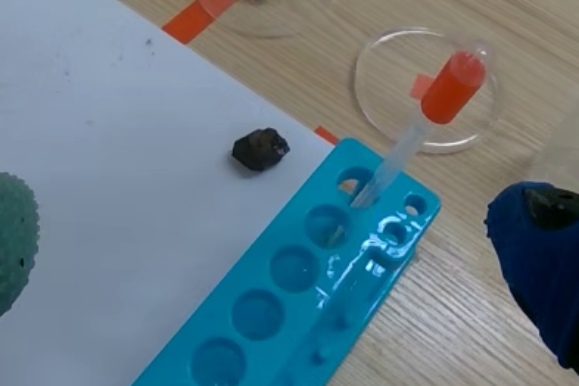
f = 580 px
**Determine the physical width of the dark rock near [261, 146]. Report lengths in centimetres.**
Approximately 2.5 centimetres.

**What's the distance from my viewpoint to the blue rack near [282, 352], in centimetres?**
Approximately 20.3 centimetres.

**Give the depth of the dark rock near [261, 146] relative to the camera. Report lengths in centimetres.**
Approximately 30.1 centimetres.

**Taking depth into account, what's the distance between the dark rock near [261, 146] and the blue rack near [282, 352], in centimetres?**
Approximately 12.7 centimetres.

